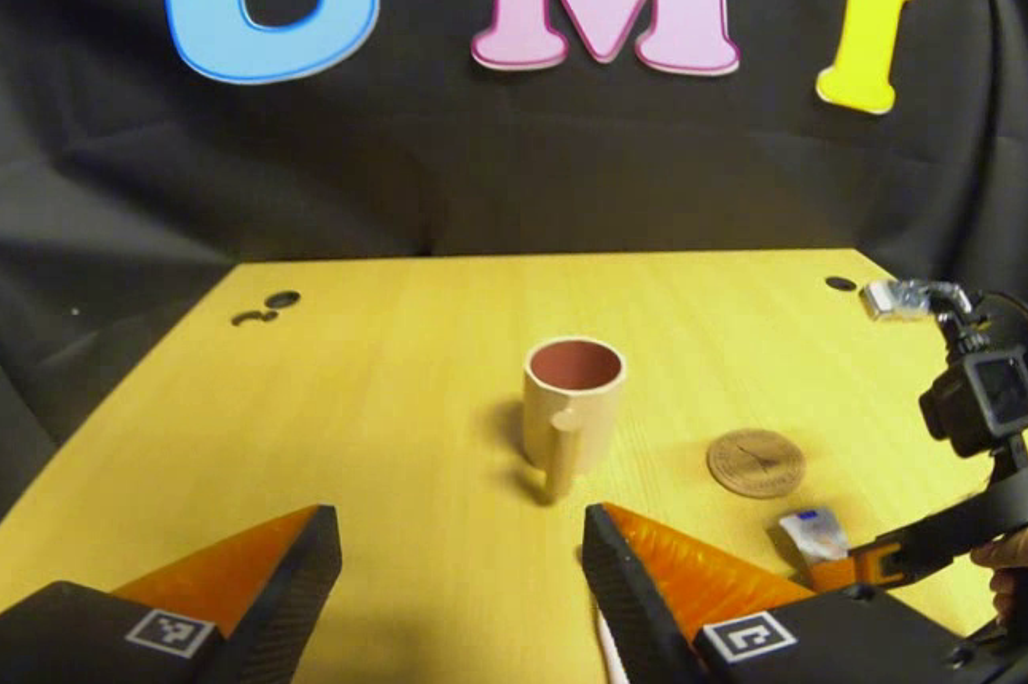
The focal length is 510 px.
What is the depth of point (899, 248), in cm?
69.7
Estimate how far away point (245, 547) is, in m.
0.111
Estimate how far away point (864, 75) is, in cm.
51.6
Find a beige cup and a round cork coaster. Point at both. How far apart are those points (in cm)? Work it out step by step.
Beige cup: pixel (572, 361), depth ≈ 41.4 cm
Round cork coaster: pixel (756, 462), depth ≈ 36.6 cm
Gap in the image plane ≈ 19.2 cm
Depth gap = 41.4 - 36.6 = 4.8 cm
Straight-line distance = √(gap in the image plane² + depth gap²) = √(19.2² + 4.8²) = 19.8 cm
